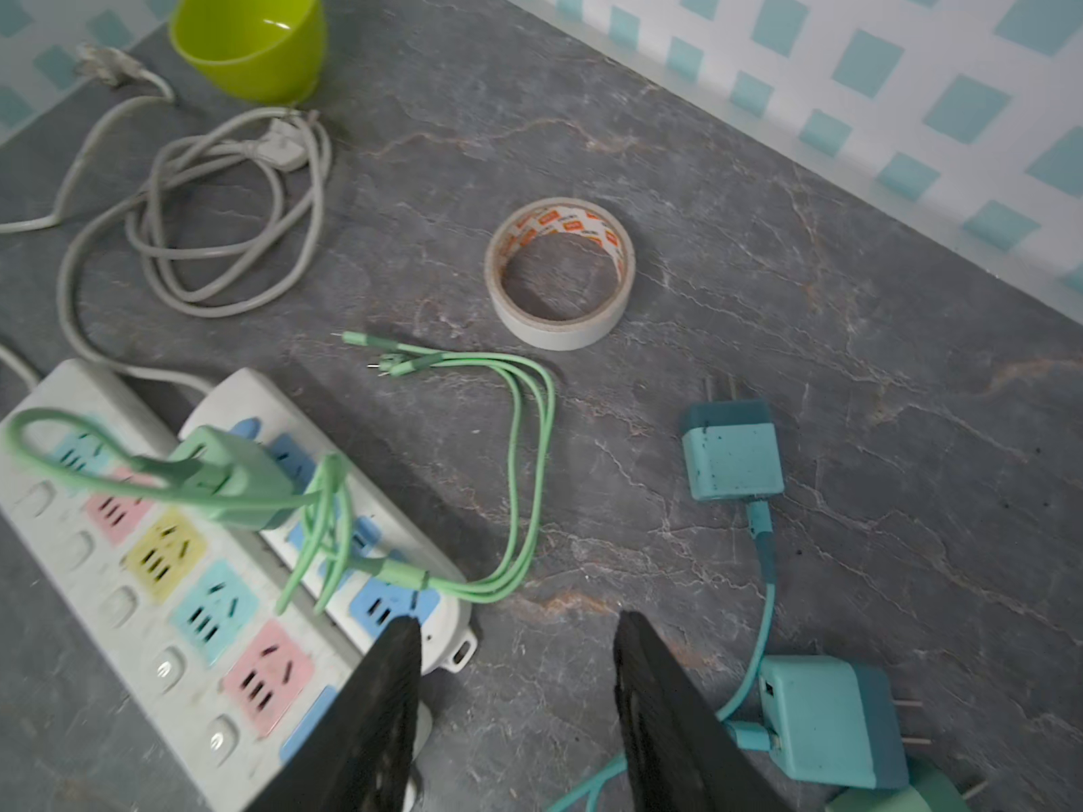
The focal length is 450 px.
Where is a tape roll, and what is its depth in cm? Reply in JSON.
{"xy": [555, 215], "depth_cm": 29.7}
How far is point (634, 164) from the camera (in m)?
0.324
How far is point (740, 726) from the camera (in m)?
0.202
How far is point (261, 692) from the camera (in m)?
0.212
